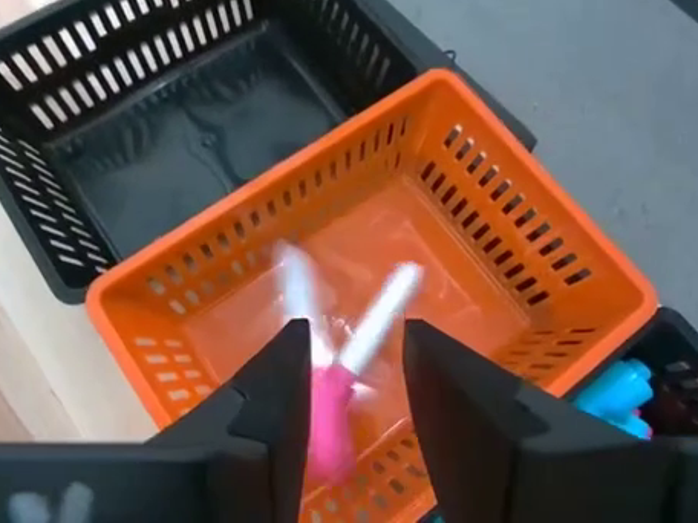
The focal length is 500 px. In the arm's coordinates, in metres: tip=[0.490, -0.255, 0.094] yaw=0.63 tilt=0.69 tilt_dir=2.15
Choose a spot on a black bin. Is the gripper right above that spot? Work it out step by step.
Black bin: pixel (135, 100)
Spot straight below the gripper: (328, 370)
Error right in the picture ~ -0.092 m
Error up in the picture ~ 0.127 m
Picture right, in the arm's axes = (cos(yaw), sin(yaw)) = (cos(0.63), sin(0.63)) = (0.808, 0.589)
Picture up, in the arm's axes = (-sin(yaw), cos(yaw)) = (-0.589, 0.808)
Move = error right * picture right + error up * picture up = -0.092 * (0.808, 0.589) + 0.127 * (-0.589, 0.808) = (-0.149, 0.048) m
New position = tip + move = (0.490, -0.255) + (-0.149, 0.048) = (0.341, -0.207) m
Length of the move = sqrt((-0.149)**2 + 0.048**2) = 0.157 m
Lined up (within 0.02 m)? 0.157 >= 0.02, so no
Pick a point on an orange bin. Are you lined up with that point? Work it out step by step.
Orange bin: pixel (418, 187)
Spot straight below the gripper: (328, 370)
Error right in the picture ~ 0.043 m
Error up in the picture ~ 0.083 m
Picture right, in the arm's axes = (cos(yaw), sin(yaw)) = (cos(0.63), sin(0.63)) = (0.808, 0.589)
Picture up, in the arm's axes = (-sin(yaw), cos(yaw)) = (-0.589, 0.808)
Move = error right * picture right + error up * picture up = 0.043 * (0.808, 0.589) + 0.083 * (-0.589, 0.808) = (-0.014, 0.092) m
New position = tip + move = (0.490, -0.255) + (-0.014, 0.092) = (0.476, -0.163) m
Length of the move = sqrt((-0.014)**2 + 0.092**2) = 0.093 m
Lined up (within 0.02 m)? 0.093 >= 0.02, so no
